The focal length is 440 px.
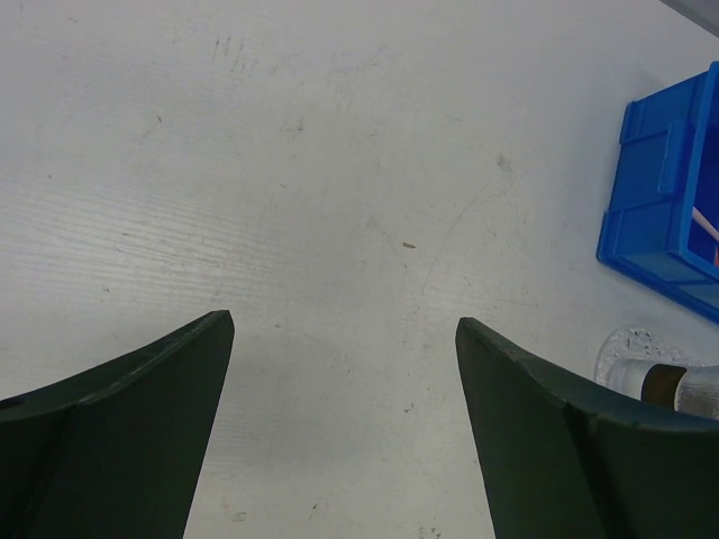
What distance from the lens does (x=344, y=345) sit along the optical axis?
1.086 ft

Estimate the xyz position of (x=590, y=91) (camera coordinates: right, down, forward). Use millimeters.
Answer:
(243, -191, 455)

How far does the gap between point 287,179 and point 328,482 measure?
0.730 feet

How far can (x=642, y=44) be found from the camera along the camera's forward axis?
1.621 ft

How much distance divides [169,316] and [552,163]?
0.37 m

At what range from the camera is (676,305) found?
1.639 ft

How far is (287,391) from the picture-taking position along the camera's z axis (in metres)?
0.31

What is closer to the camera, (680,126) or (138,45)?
(138,45)

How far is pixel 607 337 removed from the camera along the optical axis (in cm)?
45.0

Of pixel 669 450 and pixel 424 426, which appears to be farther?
pixel 424 426

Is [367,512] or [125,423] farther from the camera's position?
[367,512]

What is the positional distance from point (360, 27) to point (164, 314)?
0.27 m

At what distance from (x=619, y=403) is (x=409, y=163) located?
0.31 meters

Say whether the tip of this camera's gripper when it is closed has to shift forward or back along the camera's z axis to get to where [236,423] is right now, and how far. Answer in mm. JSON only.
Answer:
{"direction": "forward", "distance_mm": 147}

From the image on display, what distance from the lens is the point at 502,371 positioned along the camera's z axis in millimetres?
101

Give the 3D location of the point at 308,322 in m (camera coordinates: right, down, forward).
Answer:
(-0.035, 0.035, 0.320)

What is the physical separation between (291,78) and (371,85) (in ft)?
0.21

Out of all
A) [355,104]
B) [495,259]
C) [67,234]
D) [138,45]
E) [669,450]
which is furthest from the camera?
[495,259]

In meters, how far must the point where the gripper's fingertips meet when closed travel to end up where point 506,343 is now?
0.06

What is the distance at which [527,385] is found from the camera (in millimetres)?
87

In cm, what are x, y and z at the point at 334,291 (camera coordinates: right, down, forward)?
(-1.7, 1.3, 33.0)

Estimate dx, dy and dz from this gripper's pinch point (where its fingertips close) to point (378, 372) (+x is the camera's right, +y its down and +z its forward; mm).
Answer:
(21, 58, 192)

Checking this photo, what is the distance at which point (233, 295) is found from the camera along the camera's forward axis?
30.0 centimetres

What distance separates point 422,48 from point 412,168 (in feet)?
0.35

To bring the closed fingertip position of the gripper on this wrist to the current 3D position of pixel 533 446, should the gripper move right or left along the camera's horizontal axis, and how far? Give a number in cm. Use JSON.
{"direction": "right", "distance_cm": 3.9}

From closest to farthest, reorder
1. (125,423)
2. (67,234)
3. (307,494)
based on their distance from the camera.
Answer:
(125,423) → (67,234) → (307,494)

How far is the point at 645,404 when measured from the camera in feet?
0.25
